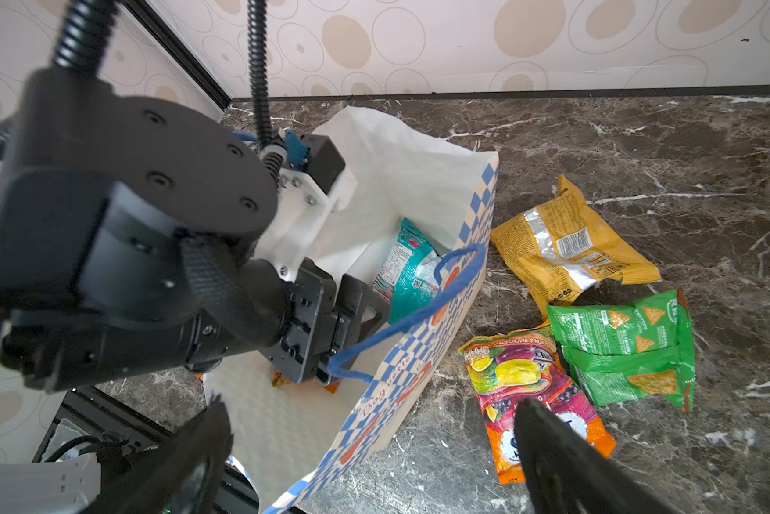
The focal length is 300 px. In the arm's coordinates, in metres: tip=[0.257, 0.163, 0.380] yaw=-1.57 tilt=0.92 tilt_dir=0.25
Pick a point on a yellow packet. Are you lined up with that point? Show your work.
Yellow packet: at (560, 247)
Going straight down, the gripper lands at: (451, 392)
Offset right in the image ≈ 0.162 m
Offset up in the image ≈ 0.164 m
Image right, in the arm's axes = (cos(yaw), sin(yaw)) = (cos(-1.57), sin(-1.57)) = (0.001, -1.000)
Image up, in the arm's axes = (-sin(yaw), cos(yaw)) = (1.000, 0.001)
Move = offset right × image right + offset up × image up = 0.162 × (0.001, -1.000) + 0.164 × (1.000, 0.001) = (0.164, -0.162) m
Target = tip + move = (0.257, 0.163) + (0.164, -0.162) = (0.421, 0.001) m
Length of the move = √(0.164² + (-0.162)²) = 0.231 m
Lined up (within 0.02 m)? 0.231 ≥ 0.02, so no
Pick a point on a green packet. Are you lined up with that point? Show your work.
Green packet: at (659, 372)
Going straight down, the gripper lands at: (451, 392)
Offset right in the image ≈ 0.230 m
Offset up in the image ≈ 0.019 m
Image right, in the arm's axes = (cos(yaw), sin(yaw)) = (cos(-1.57), sin(-1.57)) = (0.001, -1.000)
Image up, in the arm's axes = (-sin(yaw), cos(yaw)) = (1.000, 0.001)
Move = offset right × image right + offset up × image up = 0.230 × (0.001, -1.000) + 0.019 × (1.000, 0.001) = (0.019, -0.230) m
Target = tip + move = (0.257, 0.163) + (0.019, -0.230) = (0.276, -0.067) m
Length of the move = √(0.019² + (-0.230)²) = 0.231 m
Lined up (within 0.02 m)? 0.231 ≥ 0.02, so no
